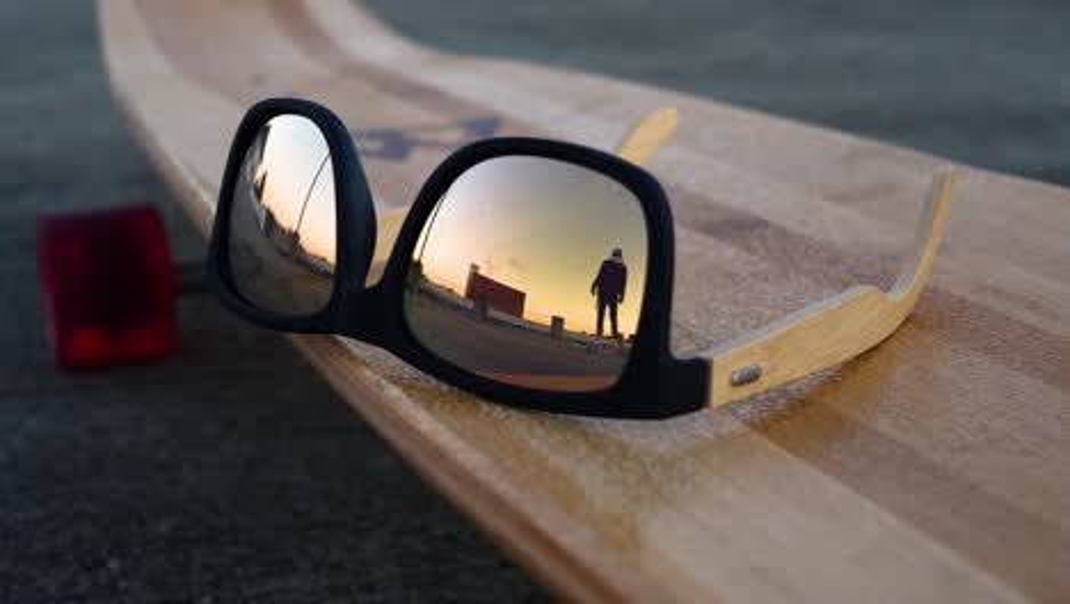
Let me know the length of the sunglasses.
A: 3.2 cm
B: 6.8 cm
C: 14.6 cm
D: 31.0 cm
C
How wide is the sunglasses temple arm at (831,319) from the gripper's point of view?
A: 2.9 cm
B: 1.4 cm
B
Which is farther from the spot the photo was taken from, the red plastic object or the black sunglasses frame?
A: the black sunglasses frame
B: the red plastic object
B
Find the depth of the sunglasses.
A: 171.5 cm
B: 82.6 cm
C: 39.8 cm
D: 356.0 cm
C
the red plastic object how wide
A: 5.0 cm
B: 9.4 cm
A
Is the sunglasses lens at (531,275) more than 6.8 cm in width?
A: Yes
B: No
B
